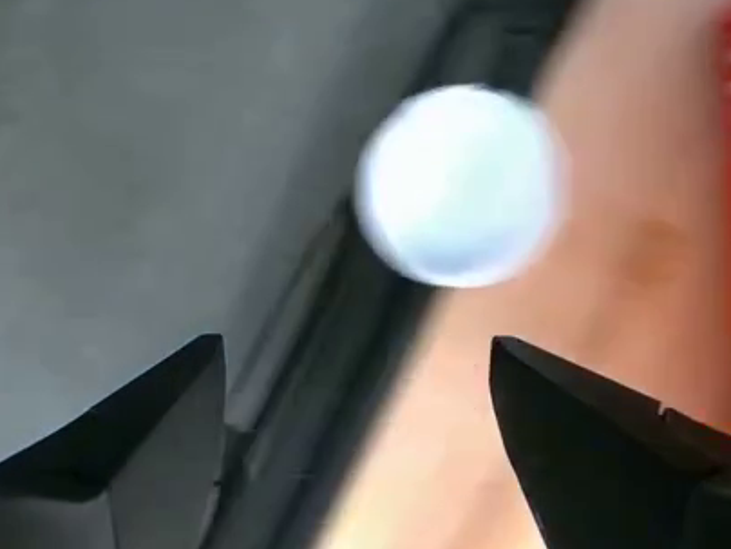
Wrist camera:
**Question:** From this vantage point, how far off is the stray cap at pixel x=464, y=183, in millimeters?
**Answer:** roughly 133 mm

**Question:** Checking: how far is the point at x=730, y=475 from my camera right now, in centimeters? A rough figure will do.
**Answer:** roughly 6 cm

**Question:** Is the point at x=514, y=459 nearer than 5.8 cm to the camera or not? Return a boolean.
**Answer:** false

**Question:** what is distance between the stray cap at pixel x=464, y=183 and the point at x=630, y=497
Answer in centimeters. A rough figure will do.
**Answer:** roughly 8 cm

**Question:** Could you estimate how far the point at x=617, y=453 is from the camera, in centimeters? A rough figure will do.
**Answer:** roughly 7 cm

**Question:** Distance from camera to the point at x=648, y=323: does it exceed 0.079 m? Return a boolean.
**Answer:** true

